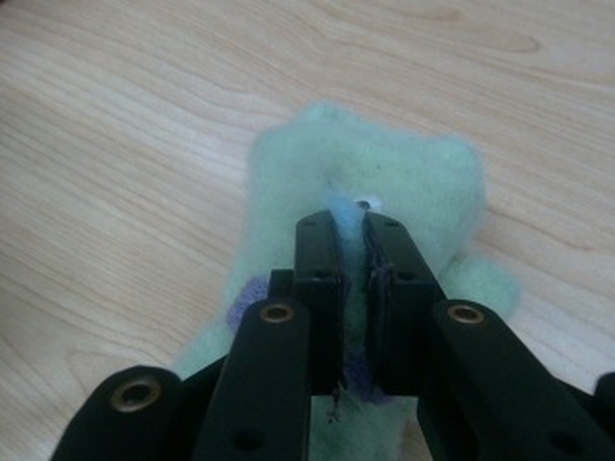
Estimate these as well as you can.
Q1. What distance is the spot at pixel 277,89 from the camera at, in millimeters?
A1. 193

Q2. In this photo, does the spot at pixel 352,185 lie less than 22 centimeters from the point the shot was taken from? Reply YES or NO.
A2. YES

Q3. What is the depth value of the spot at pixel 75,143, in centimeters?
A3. 18.3

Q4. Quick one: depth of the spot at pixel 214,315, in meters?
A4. 0.151

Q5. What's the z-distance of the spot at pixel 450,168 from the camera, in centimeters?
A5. 10.0

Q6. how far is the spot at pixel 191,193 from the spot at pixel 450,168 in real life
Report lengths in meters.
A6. 0.109

